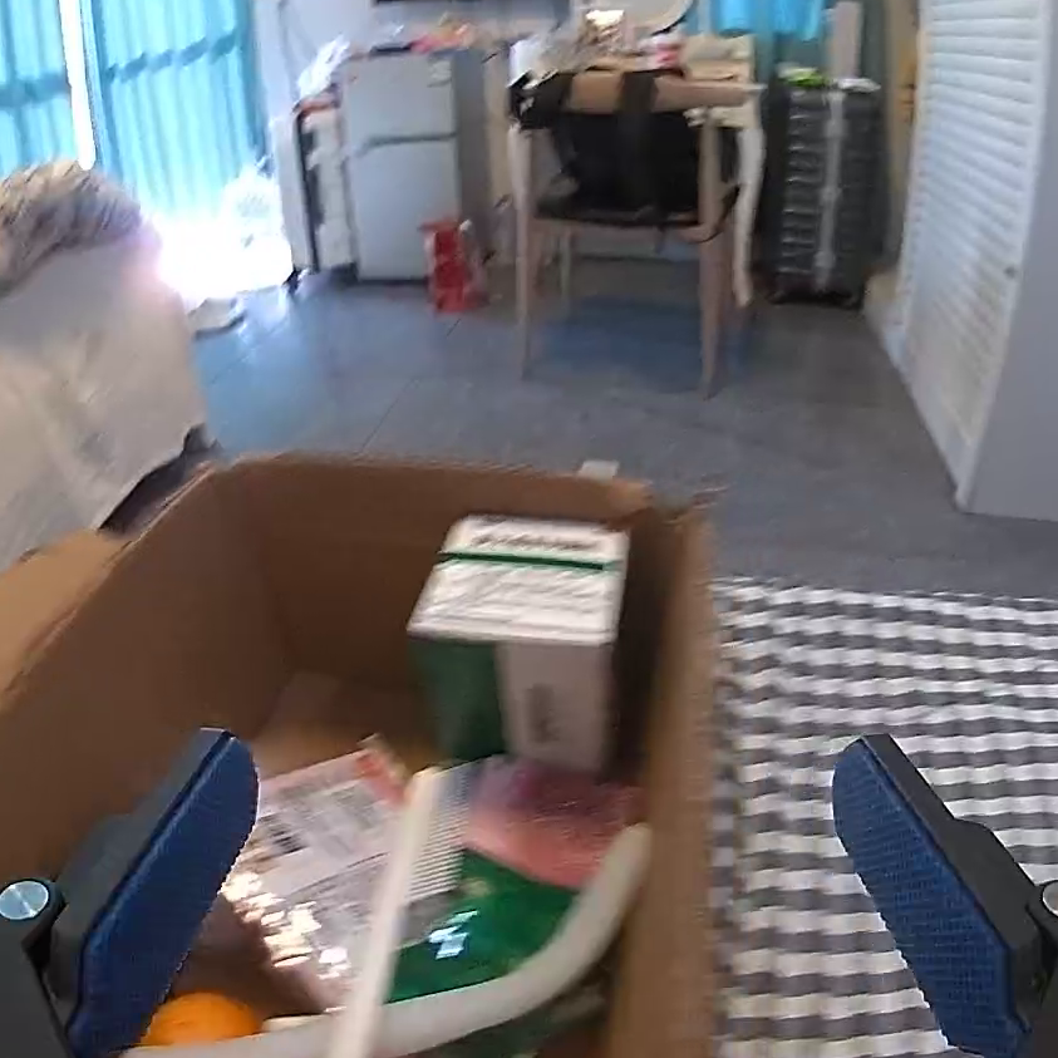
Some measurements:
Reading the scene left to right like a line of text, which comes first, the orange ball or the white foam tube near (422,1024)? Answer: the orange ball
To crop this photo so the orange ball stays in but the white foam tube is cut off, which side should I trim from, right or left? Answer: right
